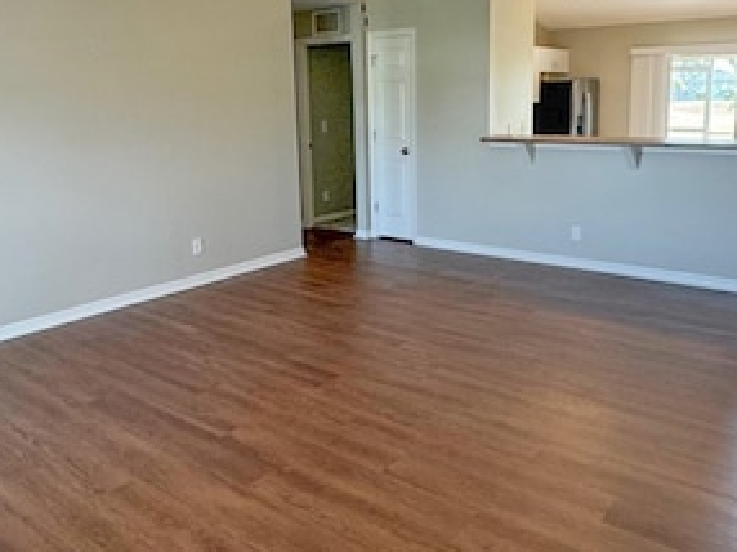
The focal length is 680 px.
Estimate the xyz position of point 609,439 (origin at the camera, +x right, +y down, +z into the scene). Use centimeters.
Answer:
(107, 70, 300)

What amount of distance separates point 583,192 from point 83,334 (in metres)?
3.98

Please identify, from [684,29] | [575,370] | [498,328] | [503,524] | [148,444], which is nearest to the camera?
[503,524]

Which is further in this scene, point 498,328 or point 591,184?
point 591,184

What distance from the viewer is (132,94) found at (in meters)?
4.87

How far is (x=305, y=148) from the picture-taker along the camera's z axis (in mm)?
7465

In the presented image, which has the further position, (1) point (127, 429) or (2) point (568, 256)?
(2) point (568, 256)

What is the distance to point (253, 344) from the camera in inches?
169

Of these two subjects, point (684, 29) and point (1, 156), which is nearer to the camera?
point (1, 156)

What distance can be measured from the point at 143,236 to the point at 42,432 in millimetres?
2140

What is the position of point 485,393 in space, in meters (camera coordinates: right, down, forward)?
(0.61, 0.58, 3.51)

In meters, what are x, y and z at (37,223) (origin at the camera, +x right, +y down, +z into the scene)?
(-2.19, -0.38, 4.57)

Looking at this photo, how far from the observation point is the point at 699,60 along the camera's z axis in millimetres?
8815

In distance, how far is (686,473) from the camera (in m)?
2.72

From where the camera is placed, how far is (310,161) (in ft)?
25.2

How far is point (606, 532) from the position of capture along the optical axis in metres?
2.41

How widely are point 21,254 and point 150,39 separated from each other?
69.1 inches

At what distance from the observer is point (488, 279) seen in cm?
553

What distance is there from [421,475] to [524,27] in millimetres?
4870

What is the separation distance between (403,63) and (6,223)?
378cm

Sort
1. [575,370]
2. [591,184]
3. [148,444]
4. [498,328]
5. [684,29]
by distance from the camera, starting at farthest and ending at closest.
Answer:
1. [684,29]
2. [591,184]
3. [498,328]
4. [575,370]
5. [148,444]

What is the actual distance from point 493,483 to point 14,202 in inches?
138

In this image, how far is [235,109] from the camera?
18.3ft
